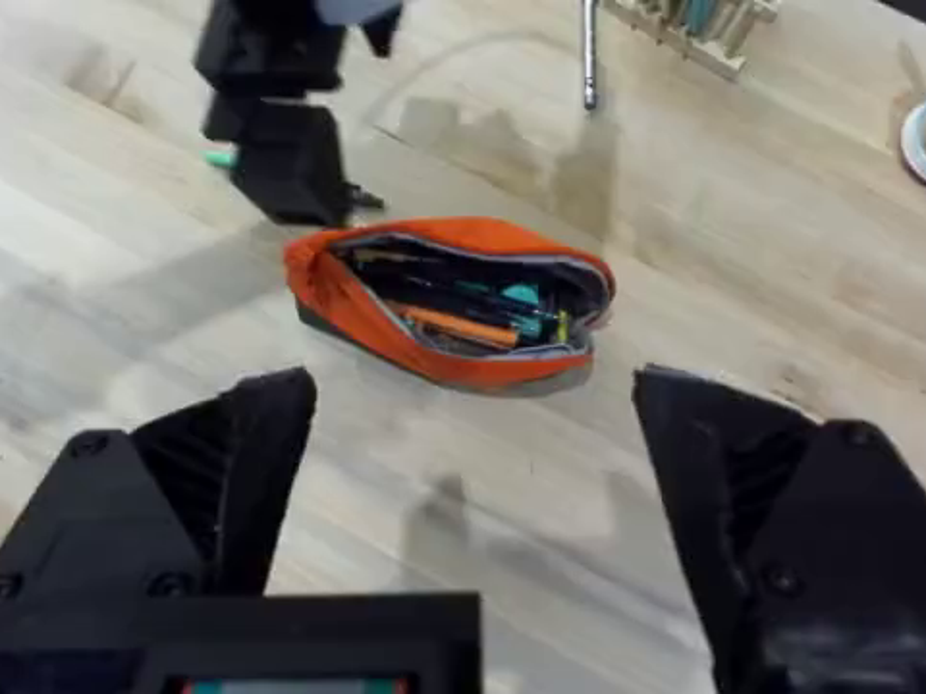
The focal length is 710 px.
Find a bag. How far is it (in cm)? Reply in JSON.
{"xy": [452, 297], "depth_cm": 50.4}
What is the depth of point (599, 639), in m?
0.49
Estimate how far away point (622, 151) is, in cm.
57.0
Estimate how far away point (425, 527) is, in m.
0.50
